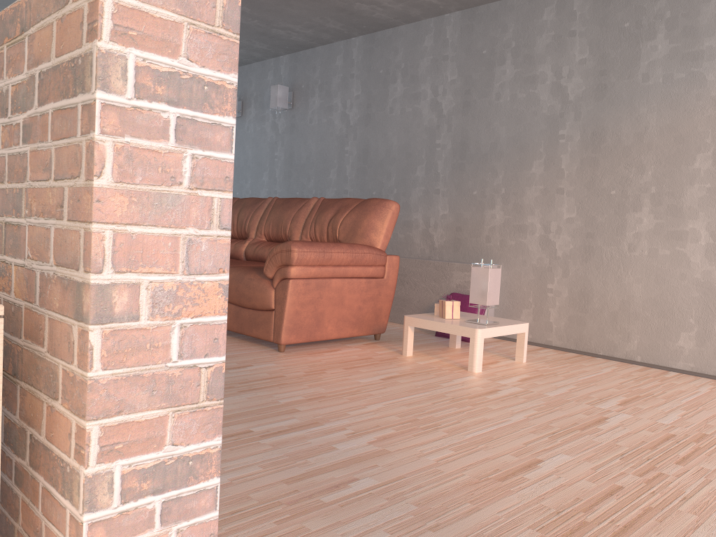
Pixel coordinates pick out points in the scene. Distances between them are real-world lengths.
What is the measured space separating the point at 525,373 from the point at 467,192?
1770 mm

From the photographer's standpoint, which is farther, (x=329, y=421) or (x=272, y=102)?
(x=272, y=102)

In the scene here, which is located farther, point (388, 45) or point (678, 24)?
point (388, 45)

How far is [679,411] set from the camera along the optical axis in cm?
280

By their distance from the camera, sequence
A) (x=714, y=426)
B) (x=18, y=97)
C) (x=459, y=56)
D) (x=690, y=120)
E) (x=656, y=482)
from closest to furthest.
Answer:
(x=18, y=97)
(x=656, y=482)
(x=714, y=426)
(x=690, y=120)
(x=459, y=56)

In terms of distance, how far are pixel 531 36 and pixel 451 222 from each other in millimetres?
1448

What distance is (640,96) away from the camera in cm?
384

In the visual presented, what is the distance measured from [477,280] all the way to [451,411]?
1137 mm

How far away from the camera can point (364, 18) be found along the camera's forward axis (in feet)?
16.7

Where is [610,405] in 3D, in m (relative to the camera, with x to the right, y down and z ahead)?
(1.16, 0.63, 2.85)

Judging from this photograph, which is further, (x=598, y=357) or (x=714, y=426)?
(x=598, y=357)

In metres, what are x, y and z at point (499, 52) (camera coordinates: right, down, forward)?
(1.04, -1.59, 4.55)

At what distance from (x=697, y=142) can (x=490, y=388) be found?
1.96 metres

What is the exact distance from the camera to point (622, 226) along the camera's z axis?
3.92m

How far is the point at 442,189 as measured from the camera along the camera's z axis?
4.91 meters

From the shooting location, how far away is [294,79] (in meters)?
6.21

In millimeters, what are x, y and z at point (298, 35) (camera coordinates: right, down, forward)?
(-543, -2119, 5633)

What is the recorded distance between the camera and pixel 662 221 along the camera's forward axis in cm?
375

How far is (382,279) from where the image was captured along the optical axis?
13.3 ft

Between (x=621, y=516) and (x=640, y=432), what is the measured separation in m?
0.87

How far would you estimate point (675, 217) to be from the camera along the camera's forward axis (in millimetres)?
3699

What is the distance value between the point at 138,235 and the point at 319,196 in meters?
5.19

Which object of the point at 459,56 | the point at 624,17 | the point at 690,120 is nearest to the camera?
the point at 690,120
